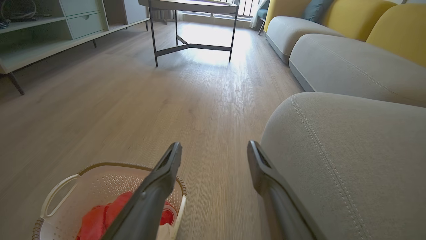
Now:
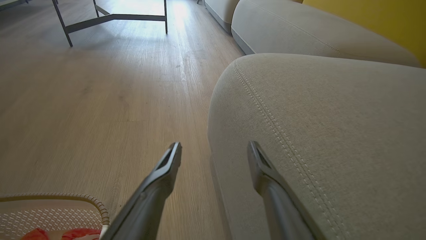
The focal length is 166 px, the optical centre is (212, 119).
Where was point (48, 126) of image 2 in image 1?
[139, 123]
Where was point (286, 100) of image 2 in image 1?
[331, 131]
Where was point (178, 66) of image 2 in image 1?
[237, 90]
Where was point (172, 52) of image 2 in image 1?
[232, 77]
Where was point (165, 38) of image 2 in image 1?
[228, 66]
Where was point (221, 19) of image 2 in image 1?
[280, 51]
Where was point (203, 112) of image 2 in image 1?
[255, 133]
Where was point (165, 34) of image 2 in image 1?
[228, 62]
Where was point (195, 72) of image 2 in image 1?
[251, 97]
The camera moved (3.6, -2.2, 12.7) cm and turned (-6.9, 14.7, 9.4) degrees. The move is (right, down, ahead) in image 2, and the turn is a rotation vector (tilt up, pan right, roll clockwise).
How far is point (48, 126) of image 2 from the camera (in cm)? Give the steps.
Match in image 1: (139, 123)
Lens distortion: too large to triangulate
Depth ~ 58.1 cm
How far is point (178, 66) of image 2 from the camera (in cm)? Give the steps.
Match in image 1: (237, 90)
Lens distortion: small
With the camera's turn undone = (237, 90) rotated by (6.9, -14.7, -9.4) degrees = (187, 69)
Disparity in x = 187 - 178 = 9 px, too small to triangulate
Depth ~ 100.2 cm
